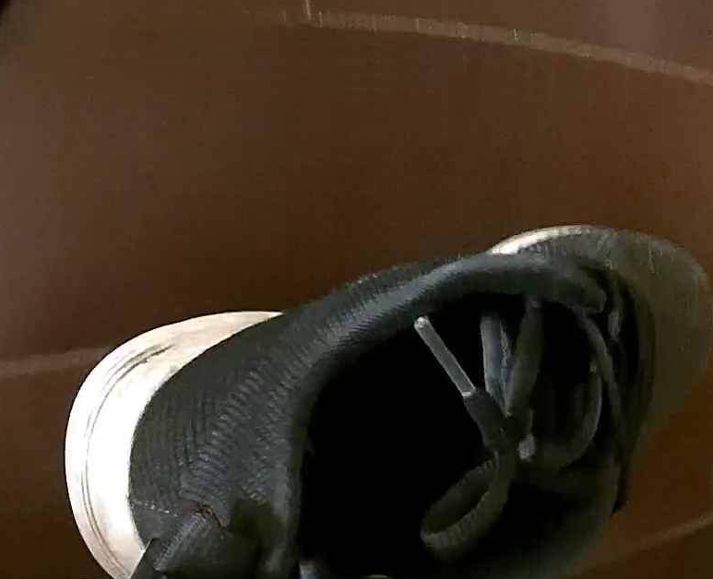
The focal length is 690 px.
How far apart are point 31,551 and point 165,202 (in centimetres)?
12.3

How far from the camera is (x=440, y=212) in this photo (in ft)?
0.83

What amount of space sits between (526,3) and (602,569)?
249 millimetres

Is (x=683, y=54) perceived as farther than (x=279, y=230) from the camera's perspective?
Yes

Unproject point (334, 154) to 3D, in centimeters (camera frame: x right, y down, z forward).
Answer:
(-0.7, -4.7, 23.7)

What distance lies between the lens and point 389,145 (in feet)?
0.80

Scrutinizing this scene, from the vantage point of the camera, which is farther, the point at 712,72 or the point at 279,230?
the point at 712,72

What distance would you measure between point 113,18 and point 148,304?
0.10 m

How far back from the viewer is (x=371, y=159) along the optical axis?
9.52 inches

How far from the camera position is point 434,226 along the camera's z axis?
251 millimetres

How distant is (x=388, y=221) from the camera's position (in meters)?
0.24

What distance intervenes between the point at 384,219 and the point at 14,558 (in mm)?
171

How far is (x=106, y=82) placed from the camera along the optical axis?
0.683 ft

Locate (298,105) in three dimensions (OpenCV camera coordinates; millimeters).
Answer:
(-18, -63, 232)

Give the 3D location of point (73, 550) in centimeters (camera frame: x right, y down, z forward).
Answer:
(-9.2, 8.5, 20.1)

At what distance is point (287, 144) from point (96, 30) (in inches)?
2.95

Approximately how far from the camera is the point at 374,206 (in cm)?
24.2

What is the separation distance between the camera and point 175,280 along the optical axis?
21.6 centimetres

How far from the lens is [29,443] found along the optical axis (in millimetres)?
197

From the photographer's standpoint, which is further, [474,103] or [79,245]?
[474,103]

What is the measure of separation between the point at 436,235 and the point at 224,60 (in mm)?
96
